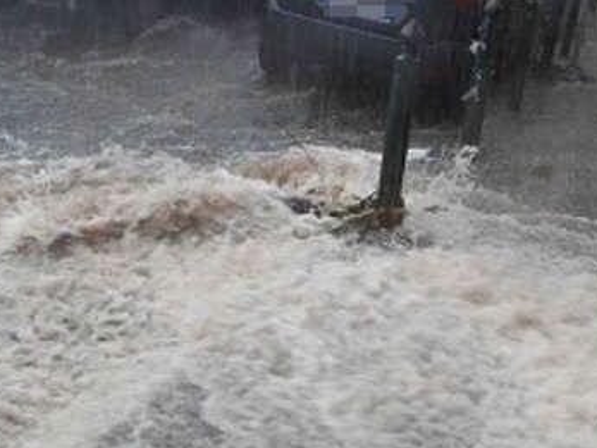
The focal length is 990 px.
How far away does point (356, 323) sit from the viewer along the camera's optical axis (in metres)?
4.22

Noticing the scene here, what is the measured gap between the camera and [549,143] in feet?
24.8

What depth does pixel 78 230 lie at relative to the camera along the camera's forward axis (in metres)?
4.96

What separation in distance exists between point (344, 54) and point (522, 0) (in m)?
2.00

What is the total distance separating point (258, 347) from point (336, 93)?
4771 millimetres

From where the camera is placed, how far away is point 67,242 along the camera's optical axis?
4859mm

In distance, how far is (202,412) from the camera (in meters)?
3.50

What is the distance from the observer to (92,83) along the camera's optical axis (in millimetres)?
8153

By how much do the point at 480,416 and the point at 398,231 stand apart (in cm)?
181

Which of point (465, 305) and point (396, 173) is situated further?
point (396, 173)

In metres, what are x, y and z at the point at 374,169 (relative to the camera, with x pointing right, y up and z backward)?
(0.48, 0.35, -6.28)

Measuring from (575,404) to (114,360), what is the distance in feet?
5.73

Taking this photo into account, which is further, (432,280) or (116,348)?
(432,280)

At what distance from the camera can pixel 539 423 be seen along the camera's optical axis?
11.6 ft

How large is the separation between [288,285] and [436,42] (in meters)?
3.67

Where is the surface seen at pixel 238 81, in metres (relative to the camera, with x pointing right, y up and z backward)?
(-0.52, 1.24, -8.72)

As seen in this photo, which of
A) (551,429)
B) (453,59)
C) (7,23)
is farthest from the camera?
(7,23)

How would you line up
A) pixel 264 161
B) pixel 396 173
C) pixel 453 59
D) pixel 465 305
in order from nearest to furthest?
pixel 465 305, pixel 396 173, pixel 264 161, pixel 453 59

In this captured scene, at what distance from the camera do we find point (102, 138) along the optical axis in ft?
21.8

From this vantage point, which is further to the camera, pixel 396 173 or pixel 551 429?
pixel 396 173

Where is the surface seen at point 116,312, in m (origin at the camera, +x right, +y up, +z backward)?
(-0.74, -0.36, -4.23)

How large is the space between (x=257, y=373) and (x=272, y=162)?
260cm

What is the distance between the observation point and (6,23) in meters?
10.1
